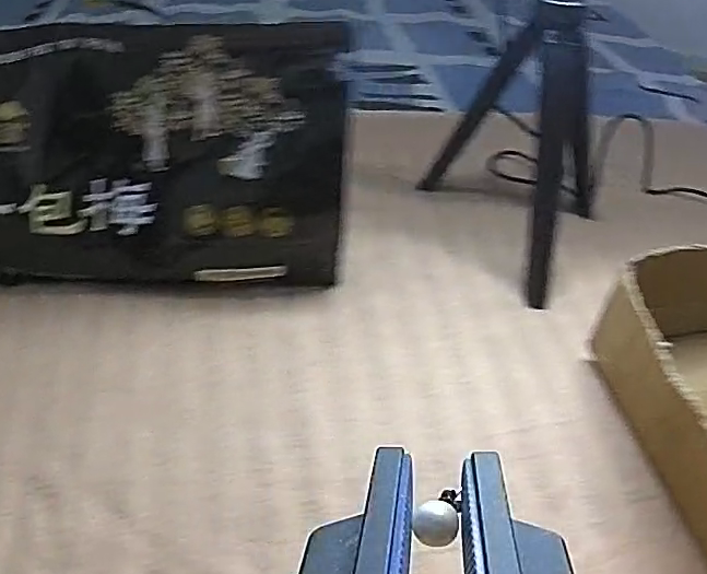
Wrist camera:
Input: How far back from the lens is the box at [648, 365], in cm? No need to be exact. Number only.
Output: 28
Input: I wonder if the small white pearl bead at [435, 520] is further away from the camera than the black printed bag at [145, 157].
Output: no
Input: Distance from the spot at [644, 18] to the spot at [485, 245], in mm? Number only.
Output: 1555
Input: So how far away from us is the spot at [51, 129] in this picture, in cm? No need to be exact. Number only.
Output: 32
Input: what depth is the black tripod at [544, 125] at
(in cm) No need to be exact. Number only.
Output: 37
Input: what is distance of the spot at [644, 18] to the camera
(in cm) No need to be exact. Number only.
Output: 162
